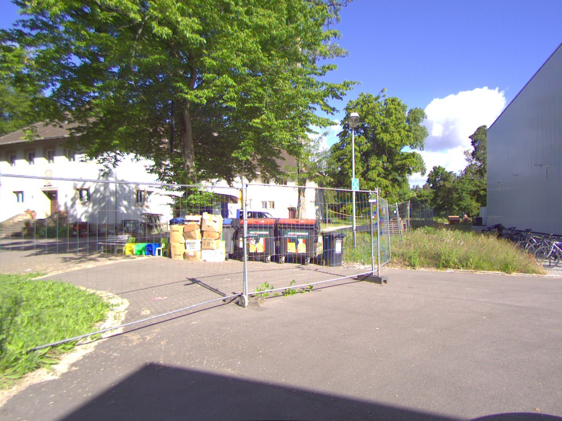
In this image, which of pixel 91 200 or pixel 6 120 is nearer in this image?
pixel 91 200

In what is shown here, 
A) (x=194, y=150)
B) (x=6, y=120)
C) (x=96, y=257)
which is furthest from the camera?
(x=6, y=120)

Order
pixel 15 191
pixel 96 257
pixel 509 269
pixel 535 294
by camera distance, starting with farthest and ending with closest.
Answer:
1. pixel 15 191
2. pixel 96 257
3. pixel 509 269
4. pixel 535 294

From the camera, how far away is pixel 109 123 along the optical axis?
11.5 metres

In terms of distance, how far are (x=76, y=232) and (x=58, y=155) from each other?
816cm

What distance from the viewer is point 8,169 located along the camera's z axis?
100.0 ft

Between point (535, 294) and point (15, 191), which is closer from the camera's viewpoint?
point (535, 294)

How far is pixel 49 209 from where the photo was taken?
96.9 ft

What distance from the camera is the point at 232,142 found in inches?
613

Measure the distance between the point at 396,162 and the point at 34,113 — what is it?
42.3 metres

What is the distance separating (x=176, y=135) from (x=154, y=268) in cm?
591

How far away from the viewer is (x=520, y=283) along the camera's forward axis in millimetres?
7897

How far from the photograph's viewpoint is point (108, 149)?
40.0 feet

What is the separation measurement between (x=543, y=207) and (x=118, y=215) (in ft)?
117

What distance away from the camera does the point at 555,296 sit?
647cm

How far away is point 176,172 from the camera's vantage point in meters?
12.8

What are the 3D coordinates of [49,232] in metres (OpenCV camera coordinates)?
(-16.71, 1.50, 24.84)

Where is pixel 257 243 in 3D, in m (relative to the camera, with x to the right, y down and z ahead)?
(-0.80, 1.06, 11.48)

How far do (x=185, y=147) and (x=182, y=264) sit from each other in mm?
5089

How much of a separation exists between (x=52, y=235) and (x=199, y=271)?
2012cm

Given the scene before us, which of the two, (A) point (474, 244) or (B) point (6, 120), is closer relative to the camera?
(A) point (474, 244)

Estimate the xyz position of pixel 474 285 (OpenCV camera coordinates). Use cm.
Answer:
(423, 157, 760)

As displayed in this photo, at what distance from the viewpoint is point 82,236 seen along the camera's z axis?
2352 centimetres
